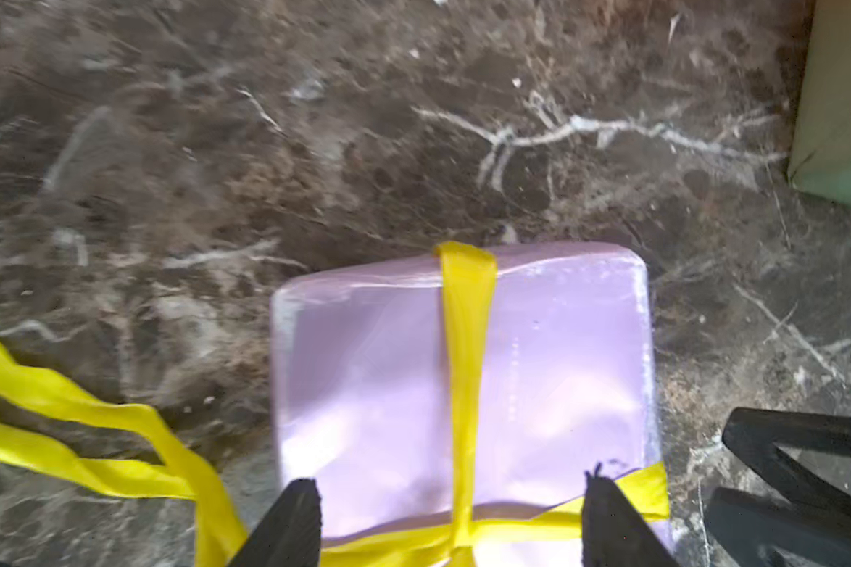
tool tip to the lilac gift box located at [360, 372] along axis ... 54 mm
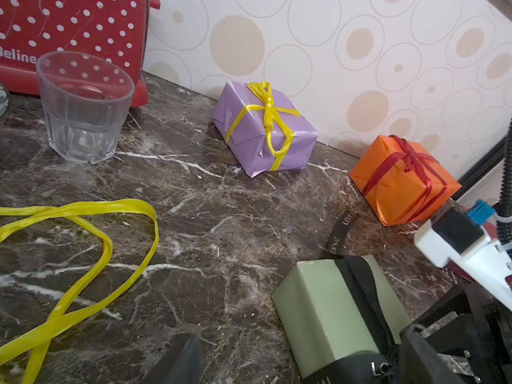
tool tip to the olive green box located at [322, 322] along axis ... 128 mm
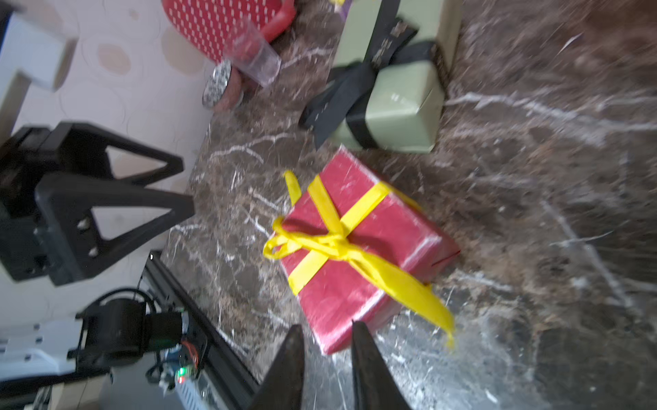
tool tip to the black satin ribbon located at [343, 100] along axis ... 198 mm
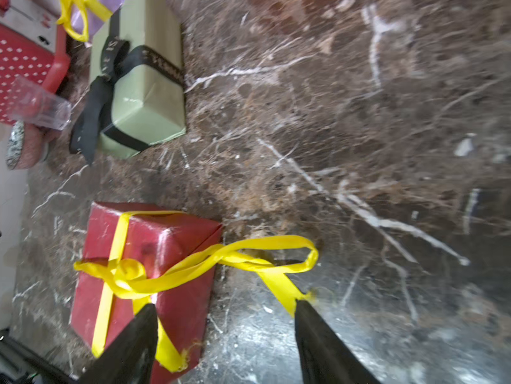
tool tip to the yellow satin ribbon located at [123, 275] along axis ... 57 mm
